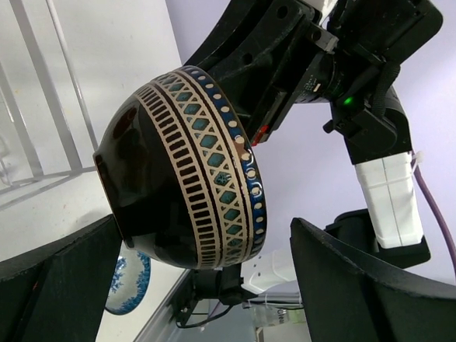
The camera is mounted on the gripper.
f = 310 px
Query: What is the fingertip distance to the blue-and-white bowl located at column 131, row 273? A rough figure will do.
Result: 36 centimetres
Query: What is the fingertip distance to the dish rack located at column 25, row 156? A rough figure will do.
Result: 31 centimetres
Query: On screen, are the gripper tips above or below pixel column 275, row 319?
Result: above
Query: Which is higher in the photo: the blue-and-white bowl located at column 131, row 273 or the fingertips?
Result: the fingertips
